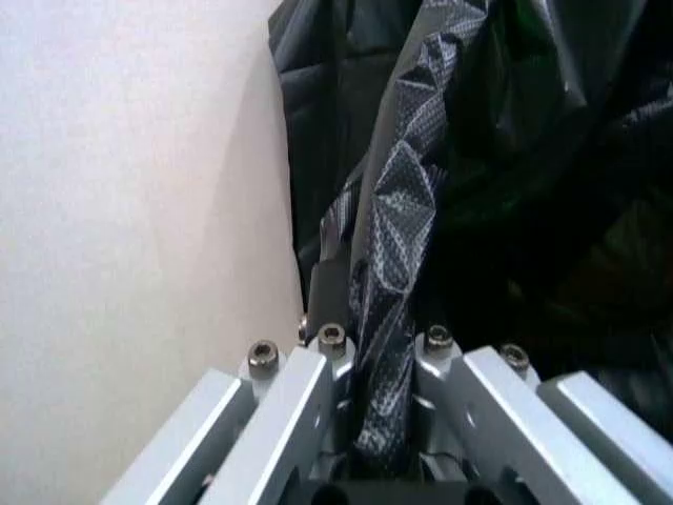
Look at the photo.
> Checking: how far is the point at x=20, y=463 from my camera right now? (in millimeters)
360mm
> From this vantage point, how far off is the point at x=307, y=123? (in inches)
12.2in
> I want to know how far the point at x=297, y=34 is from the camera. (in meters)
0.294m
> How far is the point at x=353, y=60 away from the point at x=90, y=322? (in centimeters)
33.7cm
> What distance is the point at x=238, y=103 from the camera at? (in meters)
0.350m
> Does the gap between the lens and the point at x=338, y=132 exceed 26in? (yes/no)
no
